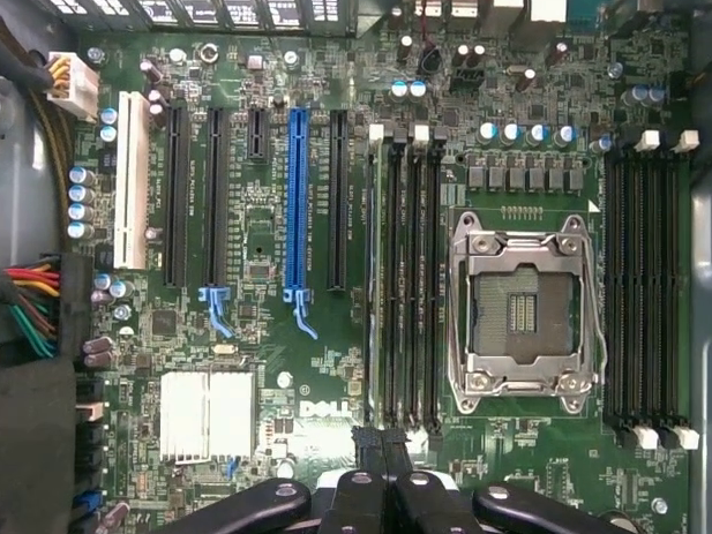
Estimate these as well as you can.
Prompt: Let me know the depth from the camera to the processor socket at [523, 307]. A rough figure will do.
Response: 9 inches

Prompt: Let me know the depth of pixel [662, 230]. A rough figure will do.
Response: 9 inches

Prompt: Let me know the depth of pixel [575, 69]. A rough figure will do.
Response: 10 inches

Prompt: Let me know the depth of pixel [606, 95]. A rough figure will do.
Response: 9 inches

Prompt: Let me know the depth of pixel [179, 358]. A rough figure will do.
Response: 9 inches

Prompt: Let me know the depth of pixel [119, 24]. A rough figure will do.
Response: 9 inches

